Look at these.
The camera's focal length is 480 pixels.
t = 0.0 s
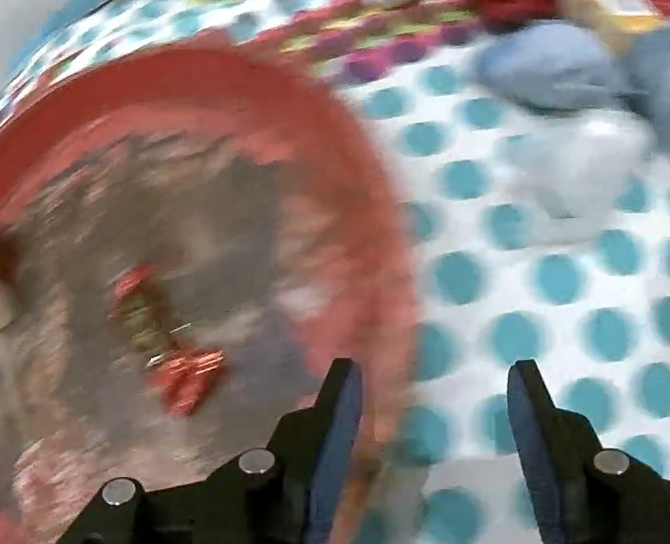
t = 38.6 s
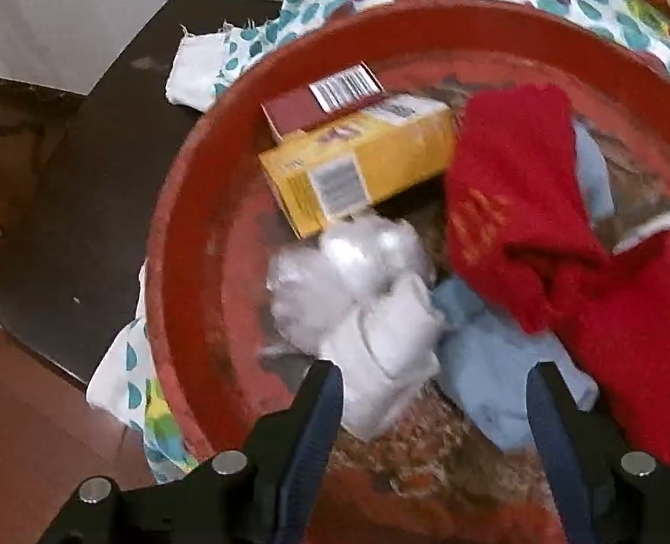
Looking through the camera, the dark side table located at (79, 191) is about 0.46m away.
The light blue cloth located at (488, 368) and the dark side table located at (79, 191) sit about 0.46m from each other.
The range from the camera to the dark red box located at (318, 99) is 0.24m.
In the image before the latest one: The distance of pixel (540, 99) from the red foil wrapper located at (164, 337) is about 0.21m.
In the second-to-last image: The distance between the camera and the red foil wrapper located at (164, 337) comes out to 0.19m.
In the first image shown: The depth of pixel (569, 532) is 0.06m.
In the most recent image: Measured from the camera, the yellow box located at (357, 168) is 0.20m away.
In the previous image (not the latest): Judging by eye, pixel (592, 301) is 0.18m from the camera.
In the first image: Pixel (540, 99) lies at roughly 0.21m from the camera.
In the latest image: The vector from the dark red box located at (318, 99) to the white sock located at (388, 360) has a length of 0.15m.
